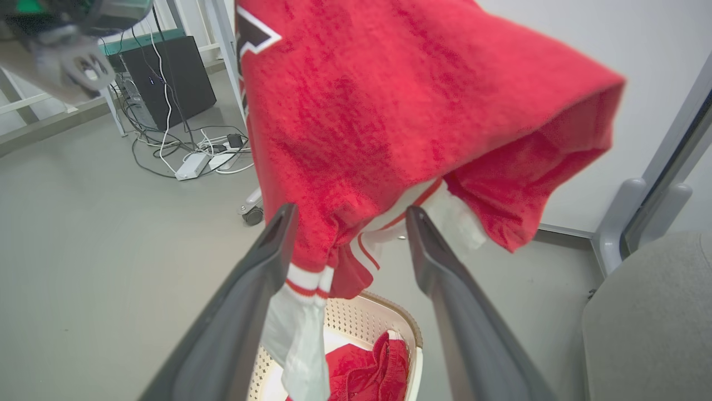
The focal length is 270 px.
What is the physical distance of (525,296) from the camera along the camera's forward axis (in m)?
0.611

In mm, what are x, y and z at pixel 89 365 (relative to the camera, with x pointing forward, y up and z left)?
(567, -368, 585)

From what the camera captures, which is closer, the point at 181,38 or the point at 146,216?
the point at 146,216

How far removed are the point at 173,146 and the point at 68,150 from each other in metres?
0.803

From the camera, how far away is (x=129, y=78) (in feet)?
4.465

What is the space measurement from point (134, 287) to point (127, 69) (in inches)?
46.84

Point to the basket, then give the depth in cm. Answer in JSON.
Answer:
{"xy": [403, 322], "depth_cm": 44.5}

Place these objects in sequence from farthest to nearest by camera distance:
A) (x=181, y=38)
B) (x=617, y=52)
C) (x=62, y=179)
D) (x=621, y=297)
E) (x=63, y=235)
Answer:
1. (x=181, y=38)
2. (x=62, y=179)
3. (x=63, y=235)
4. (x=617, y=52)
5. (x=621, y=297)

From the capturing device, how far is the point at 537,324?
557mm

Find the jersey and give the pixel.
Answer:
(390, 100)

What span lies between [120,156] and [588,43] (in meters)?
1.943

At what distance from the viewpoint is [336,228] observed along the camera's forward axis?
120mm

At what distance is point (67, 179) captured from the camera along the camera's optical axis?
1.300m

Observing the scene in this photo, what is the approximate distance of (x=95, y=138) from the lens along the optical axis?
1.687 metres

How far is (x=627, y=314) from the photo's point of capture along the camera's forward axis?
32.7cm

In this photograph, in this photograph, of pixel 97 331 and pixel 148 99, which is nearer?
pixel 97 331

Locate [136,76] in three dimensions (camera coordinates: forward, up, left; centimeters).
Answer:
(135.6, 63.0, 111.6)

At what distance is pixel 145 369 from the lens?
0.552 m

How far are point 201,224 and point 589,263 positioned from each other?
1140 mm
